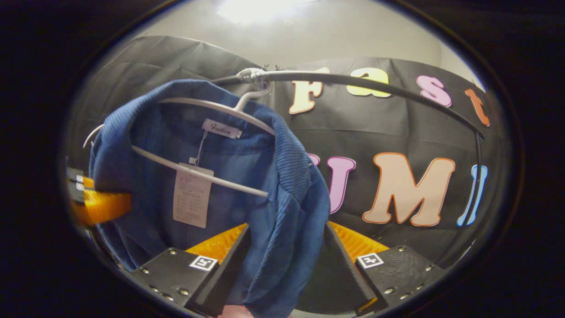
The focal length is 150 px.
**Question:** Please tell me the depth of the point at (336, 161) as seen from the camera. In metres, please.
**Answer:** 0.54 metres

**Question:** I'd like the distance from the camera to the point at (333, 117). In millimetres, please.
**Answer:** 612 millimetres

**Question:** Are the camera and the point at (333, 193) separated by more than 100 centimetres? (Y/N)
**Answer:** N

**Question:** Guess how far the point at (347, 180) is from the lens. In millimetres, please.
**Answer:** 505 millimetres

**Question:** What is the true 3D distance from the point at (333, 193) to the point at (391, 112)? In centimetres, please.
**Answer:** 46 centimetres

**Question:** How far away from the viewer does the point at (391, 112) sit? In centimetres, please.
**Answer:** 45 centimetres

